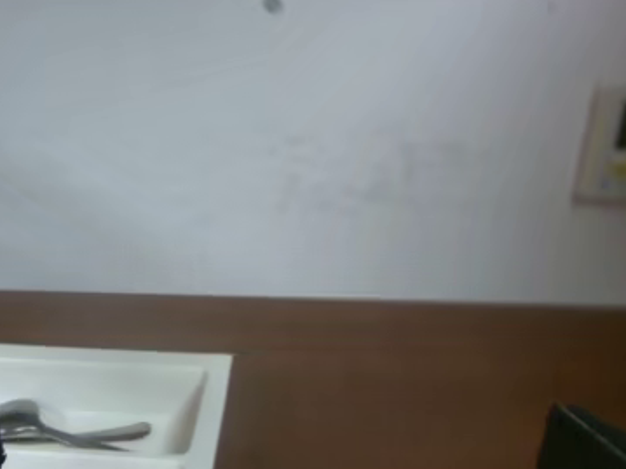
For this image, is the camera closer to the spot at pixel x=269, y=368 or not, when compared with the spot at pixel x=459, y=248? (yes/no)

Yes

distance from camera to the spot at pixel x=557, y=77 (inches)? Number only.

23.2

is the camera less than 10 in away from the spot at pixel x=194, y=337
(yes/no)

No

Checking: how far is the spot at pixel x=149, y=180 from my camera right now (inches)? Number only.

24.2

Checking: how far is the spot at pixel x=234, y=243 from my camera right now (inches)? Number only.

25.4

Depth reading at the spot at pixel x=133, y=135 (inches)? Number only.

23.4

